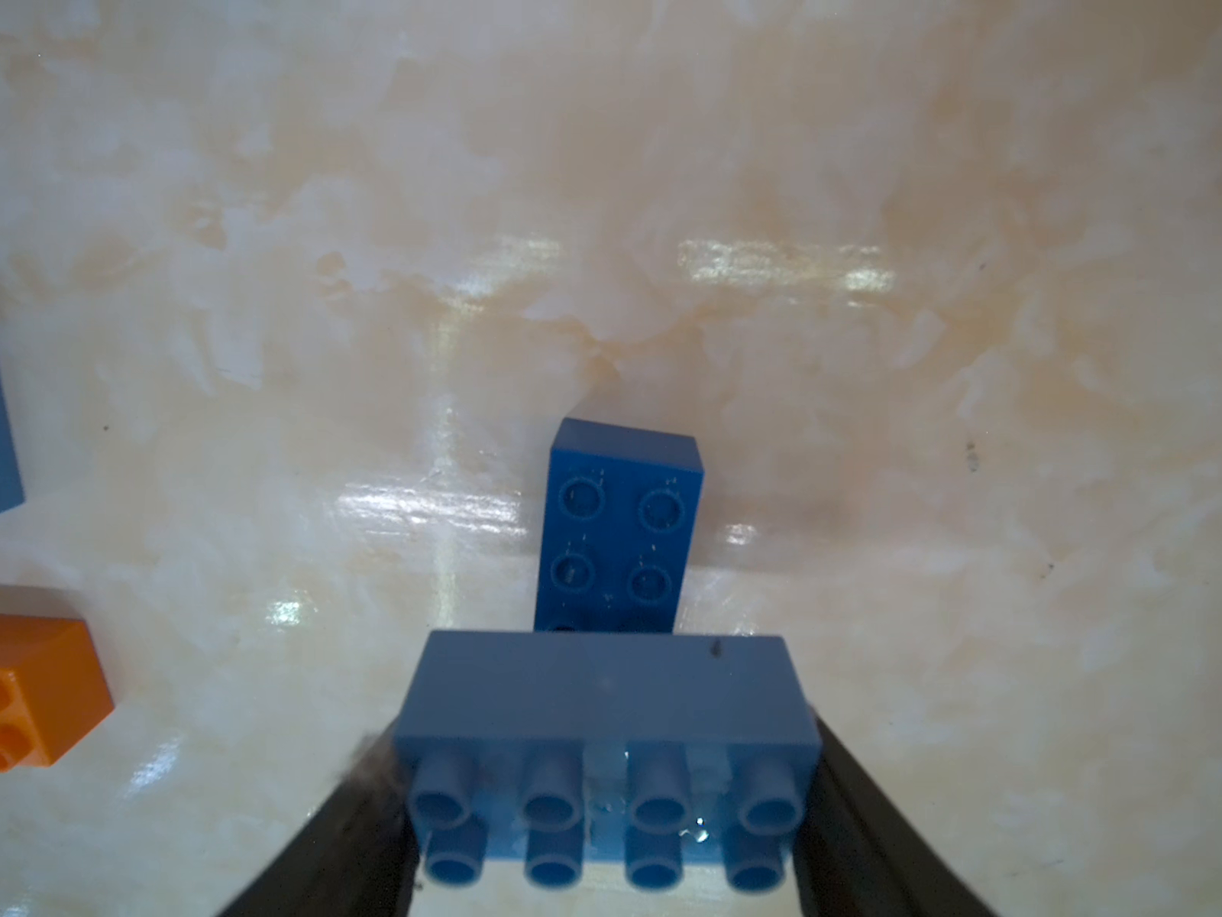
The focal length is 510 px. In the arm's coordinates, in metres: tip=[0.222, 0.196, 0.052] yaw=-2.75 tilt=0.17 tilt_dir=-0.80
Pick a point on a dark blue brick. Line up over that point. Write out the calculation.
Dark blue brick: pixel (643, 743)
Spot straight below the gripper: (600, 737)
Error right in the picture ~ 0.007 m
Error up in the picture ~ 0.019 m
Picture right, in the arm's axes = (cos(yaw), sin(yaw)) = (cos(-2.75), sin(-2.75)) = (-0.924, -0.382)
Picture up, in the arm's axes = (-sin(yaw), cos(yaw)) = (0.382, -0.924)
Move = error right * picture right + error up * picture up = 0.007 * (-0.924, -0.382) + 0.019 * (0.382, -0.924) = (0.001, -0.020) m
Goal = tip + move = (0.222, 0.196) + (0.001, -0.020) = (0.223, 0.176) m
Length of the move = sqrt(0.001**2 + (-0.020)**2) = 0.02002 m
Lined up already (within 0.02 m)? 0.02002 >= 0.02, so no
